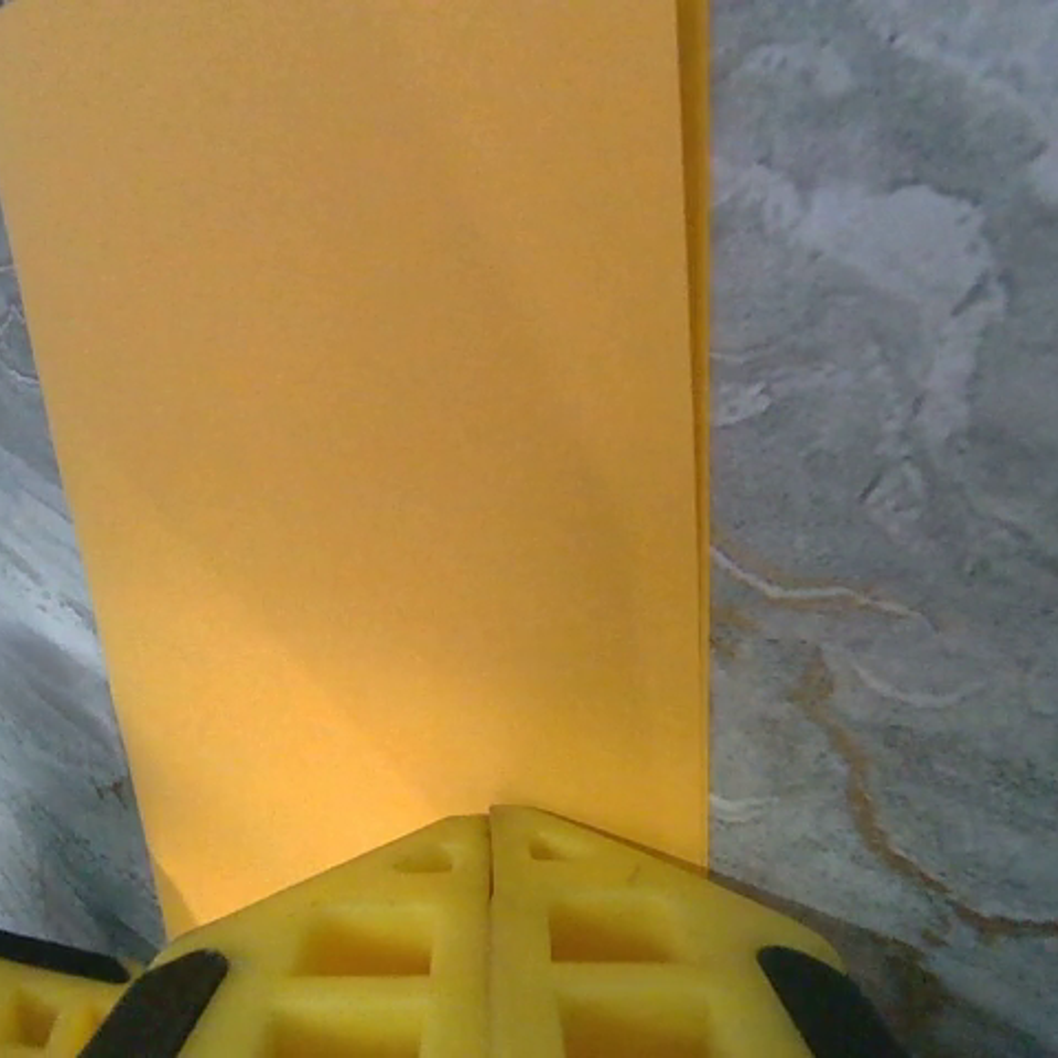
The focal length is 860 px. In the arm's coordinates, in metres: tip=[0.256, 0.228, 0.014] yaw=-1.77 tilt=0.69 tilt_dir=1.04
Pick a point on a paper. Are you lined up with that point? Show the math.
Paper: at (360, 258)
Where the gripper would land if lowered vertically: (503, 847)
Offset right in the picture ≈ -0.015 m
Offset up in the picture ≈ 0.062 m
Picture right, in the arm's axes = (cos(yaw), sin(yaw)) = (cos(-1.77), sin(-1.77)) = (-0.198, -0.980)
Picture up, in the arm's axes = (-sin(yaw), cos(yaw)) = (0.980, -0.198)
Move = offset right · picture right + offset up · picture up = -0.015 · (-0.198, -0.980) + 0.062 · (0.980, -0.198) = (0.064, 0.002) m
New position = tip + move = (0.256, 0.228) + (0.064, 0.002) = (0.320, 0.230) m
Length of the move = √(0.064² + 0.002²) = 0.064 m
Lined up (within 0.02 m)? 0.064 ≥ 0.02, so no
